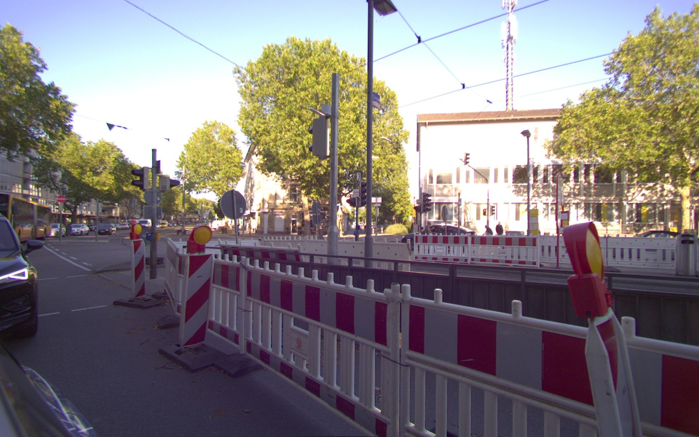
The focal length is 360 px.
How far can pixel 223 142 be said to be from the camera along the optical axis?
62.4 meters

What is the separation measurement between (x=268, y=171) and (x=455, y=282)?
2836cm

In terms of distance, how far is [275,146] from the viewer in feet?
127

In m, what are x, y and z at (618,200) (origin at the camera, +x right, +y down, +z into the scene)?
(26.38, -1.62, 34.93)

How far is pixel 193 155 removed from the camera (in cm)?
6258

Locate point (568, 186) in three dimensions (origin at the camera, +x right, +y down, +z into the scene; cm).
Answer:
(2222, -298, 3591)

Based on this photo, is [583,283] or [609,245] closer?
[583,283]

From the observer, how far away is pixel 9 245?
16.7 ft

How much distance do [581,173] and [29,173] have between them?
8466 centimetres

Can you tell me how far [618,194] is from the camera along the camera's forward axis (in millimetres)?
35093

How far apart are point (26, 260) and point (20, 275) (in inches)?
16.5

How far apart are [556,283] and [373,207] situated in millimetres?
7165

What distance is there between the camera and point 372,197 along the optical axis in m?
4.95

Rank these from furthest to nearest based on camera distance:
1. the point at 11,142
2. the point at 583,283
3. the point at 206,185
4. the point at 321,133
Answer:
the point at 206,185 > the point at 11,142 > the point at 583,283 > the point at 321,133

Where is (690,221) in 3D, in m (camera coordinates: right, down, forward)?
(26.34, 0.30, 27.66)

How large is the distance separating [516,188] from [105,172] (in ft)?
223

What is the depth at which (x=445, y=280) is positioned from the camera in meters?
9.90

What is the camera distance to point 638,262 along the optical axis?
11.0 metres

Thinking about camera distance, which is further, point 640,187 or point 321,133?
point 640,187

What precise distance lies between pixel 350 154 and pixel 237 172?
2723 cm

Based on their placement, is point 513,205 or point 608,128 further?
point 513,205

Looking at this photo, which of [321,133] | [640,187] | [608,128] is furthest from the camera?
[640,187]

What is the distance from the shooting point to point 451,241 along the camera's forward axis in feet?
41.4
